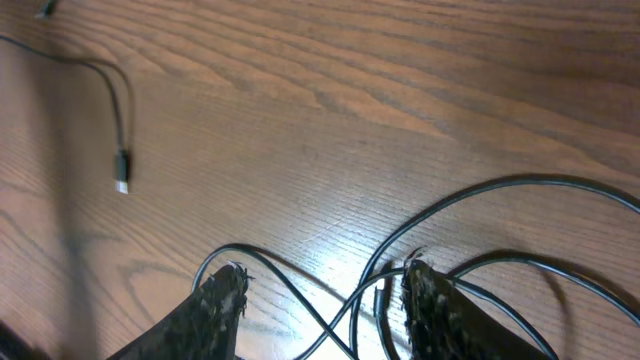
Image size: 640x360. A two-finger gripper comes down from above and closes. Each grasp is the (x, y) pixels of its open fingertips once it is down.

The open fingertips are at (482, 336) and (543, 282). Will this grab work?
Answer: Yes

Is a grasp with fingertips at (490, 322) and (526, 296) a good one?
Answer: Yes

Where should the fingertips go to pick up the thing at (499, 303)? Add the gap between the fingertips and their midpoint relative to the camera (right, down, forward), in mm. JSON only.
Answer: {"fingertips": [[497, 328], [528, 291]], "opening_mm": 30, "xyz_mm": [119, 81, 196]}

